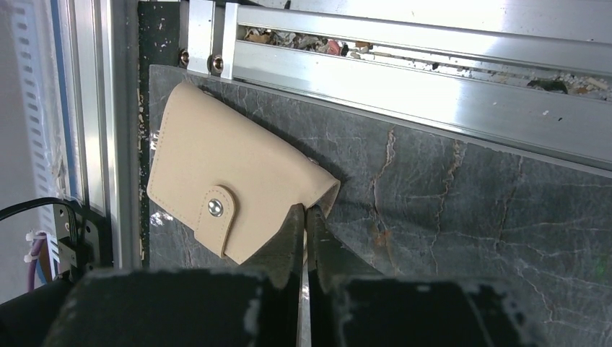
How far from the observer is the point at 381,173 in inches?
5.57

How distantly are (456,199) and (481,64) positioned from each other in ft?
0.189

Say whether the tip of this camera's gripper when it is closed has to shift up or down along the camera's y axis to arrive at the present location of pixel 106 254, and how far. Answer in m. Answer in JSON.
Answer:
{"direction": "down", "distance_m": 0.049}

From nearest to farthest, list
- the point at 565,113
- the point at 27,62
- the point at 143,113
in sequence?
the point at 565,113, the point at 143,113, the point at 27,62

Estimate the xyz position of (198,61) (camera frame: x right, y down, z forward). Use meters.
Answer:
(-0.072, -0.073, 0.199)

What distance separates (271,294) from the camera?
0.129ft

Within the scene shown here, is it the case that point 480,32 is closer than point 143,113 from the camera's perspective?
Yes

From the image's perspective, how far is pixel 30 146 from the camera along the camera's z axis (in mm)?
291

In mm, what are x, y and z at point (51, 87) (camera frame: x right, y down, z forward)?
(-208, -70, 248)

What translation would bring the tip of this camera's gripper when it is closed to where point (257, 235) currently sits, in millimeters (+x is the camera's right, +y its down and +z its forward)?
(-25, 12, 9)

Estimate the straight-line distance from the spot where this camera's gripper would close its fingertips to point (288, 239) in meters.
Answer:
0.046

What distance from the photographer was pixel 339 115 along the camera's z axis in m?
0.145

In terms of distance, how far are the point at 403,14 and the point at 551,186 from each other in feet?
0.305

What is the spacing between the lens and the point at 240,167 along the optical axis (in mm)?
155

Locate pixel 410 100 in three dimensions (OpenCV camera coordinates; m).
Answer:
(0.046, -0.034, 0.144)

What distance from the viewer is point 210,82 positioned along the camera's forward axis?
17.7 cm

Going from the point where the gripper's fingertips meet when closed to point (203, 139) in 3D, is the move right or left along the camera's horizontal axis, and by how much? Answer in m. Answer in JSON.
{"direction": "left", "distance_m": 0.055}

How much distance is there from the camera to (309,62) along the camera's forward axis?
0.537 ft

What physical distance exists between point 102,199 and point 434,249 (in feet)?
0.844

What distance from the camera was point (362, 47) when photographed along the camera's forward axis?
0.154m

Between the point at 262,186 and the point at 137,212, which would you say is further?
the point at 137,212

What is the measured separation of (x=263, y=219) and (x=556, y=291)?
125 millimetres

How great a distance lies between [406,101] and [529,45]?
1.97 inches

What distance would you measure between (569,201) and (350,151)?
0.278 ft

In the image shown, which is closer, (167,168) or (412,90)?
(412,90)

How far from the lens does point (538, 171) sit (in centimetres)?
11.3

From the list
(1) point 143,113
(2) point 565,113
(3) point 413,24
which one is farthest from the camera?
(1) point 143,113
